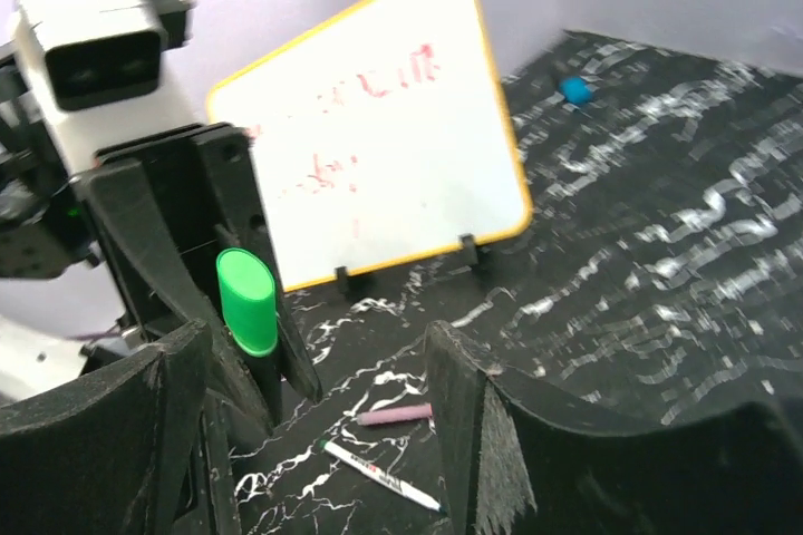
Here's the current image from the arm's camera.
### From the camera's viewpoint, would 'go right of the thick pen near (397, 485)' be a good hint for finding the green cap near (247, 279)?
no

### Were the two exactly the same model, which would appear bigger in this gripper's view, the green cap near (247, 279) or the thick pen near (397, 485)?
the green cap

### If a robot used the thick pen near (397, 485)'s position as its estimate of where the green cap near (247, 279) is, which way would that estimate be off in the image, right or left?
right

